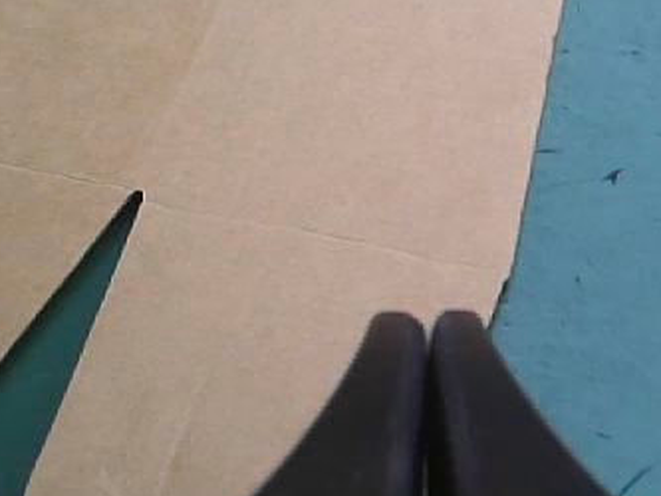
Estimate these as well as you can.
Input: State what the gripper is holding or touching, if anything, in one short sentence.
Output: The gripper's fingers look closed with nothing visible between them, and it's unclear whether they touch the cardboard below.
Input: depth of the point at (x=630, y=171)
Give it in centimeters. No need to be exact. Format: JSON
Output: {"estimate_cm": 26}
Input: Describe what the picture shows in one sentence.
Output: A creased piece of brown cardboard with a narrow V-shaped gap lies on a worn blue-green surface, with two dark gripper fingers reaching in from the bottom.
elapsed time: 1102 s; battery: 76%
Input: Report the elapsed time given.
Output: 1102 s
